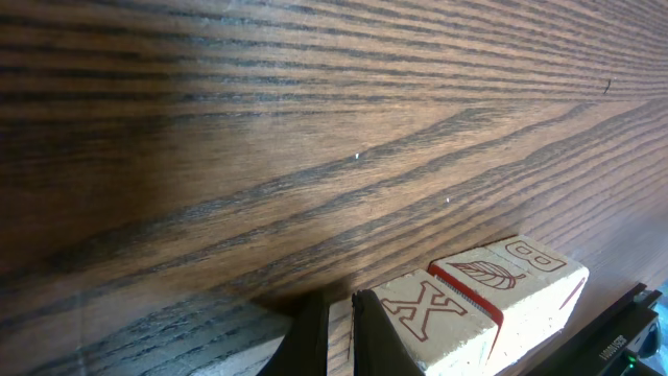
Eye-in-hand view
What is the distance between the camera and point (559, 157)?
[A] 6 inches [B] 2 inches [C] 3 inches [D] 1 inch
=> [A]
In this picture, how far from the camera is point (638, 78)?
[A] 6 inches [B] 4 inches [C] 10 inches
=> [A]
Compute the depth of point (467, 24) in camera coordinates.
[A] 2 inches [B] 3 inches
=> [B]
Report the depth value at point (383, 162).
[A] 2 inches [B] 4 inches
=> [B]
